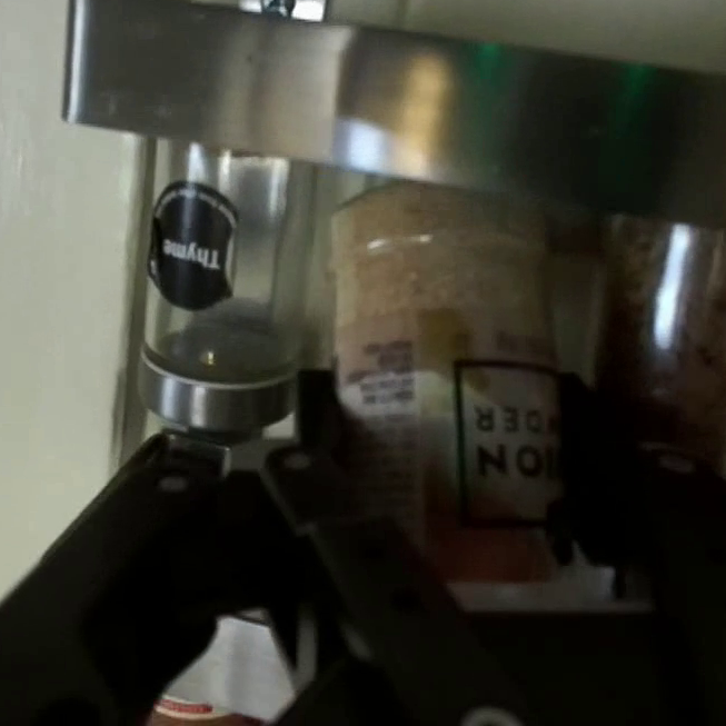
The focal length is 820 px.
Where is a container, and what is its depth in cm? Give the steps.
Pixel: (443, 346)
Endpoints: (340, 387), (556, 377)
Span in the image = sqrt((556 - 340)^2 + (387 - 377)^2) = 216 px
True span: about 3.9 cm
Distance from the camera = focal length * true span / span in the image = 820 * 3.9 / 216 = 14.8 cm
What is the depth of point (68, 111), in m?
0.155
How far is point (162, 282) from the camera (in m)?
0.205
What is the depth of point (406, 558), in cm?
9.4
